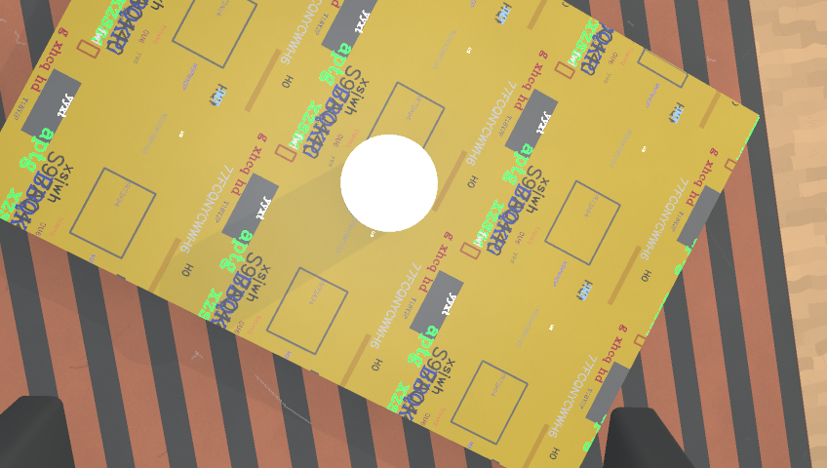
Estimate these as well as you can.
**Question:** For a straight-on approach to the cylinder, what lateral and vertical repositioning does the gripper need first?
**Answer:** It needs 0.004 meters to the right and 0.009 meters up.

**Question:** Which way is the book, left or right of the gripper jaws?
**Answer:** Looks like left.

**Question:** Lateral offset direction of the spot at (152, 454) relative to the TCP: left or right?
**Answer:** The answer is left.

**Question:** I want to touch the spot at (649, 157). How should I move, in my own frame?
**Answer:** You'd move 0.100 meters to the right, 0.005 meters up and 0.162 meters forward.

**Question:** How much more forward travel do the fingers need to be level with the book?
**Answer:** Close to 0.138 meters.

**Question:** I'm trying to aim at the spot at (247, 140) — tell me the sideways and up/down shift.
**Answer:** Shift it 0.048 meters to the left and 0.014 meters up.

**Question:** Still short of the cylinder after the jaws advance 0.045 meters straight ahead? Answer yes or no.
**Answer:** yes

